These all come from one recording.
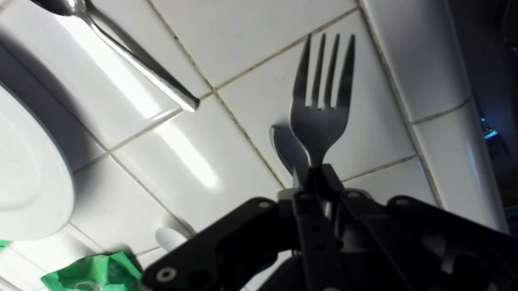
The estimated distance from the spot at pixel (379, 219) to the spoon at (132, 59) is 176 millimeters.
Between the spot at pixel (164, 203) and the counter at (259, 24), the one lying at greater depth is the spot at pixel (164, 203).
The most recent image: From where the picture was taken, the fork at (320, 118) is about 154 millimeters away.
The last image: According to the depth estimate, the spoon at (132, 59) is 194 millimeters from the camera.
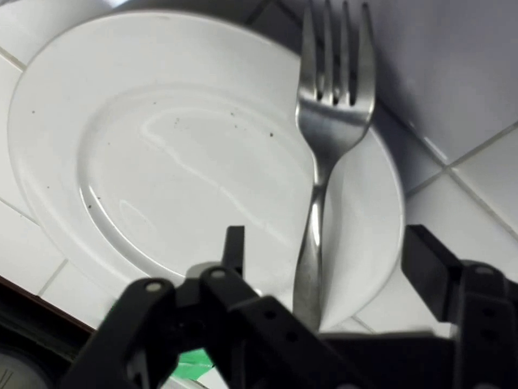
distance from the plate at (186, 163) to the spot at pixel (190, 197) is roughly 23 millimeters
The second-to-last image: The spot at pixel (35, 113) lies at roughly 232 millimeters from the camera.
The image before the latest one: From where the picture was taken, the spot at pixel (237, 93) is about 201 millimeters away.
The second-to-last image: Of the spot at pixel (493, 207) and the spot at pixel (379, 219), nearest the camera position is the spot at pixel (379, 219).
